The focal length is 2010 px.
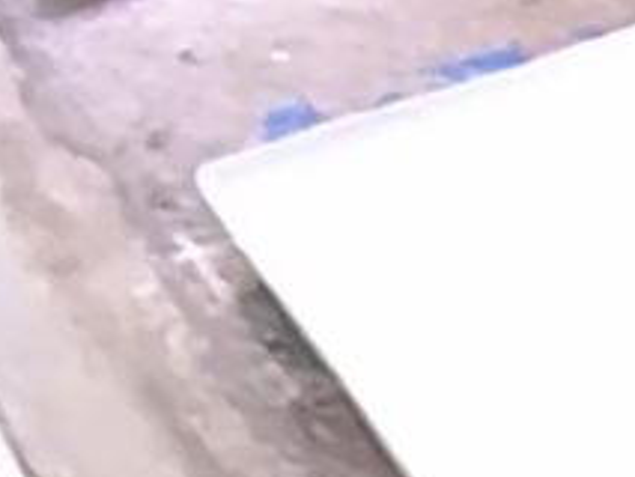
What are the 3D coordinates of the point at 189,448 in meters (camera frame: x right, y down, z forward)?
(-0.039, 0.064, 0.619)

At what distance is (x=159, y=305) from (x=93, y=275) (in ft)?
0.094

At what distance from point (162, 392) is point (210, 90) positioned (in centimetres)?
14.5

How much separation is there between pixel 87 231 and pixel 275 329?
0.263 ft

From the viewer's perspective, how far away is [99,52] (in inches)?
29.82

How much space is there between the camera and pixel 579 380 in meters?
0.636

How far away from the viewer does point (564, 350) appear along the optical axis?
2.122 feet

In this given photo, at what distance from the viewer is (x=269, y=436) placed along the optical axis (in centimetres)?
62.2

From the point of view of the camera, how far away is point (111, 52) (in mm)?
756

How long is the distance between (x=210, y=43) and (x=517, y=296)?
16.7 centimetres

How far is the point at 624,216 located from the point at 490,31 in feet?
0.361

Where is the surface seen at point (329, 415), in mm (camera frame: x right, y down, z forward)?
(4, 55, 627)

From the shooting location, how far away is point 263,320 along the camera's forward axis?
2.152 feet

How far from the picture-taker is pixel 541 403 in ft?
2.061

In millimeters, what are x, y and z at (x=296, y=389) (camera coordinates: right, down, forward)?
(-6, 47, 636)

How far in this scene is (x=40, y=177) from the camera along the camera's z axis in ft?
2.319

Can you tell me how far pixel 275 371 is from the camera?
0.640 m
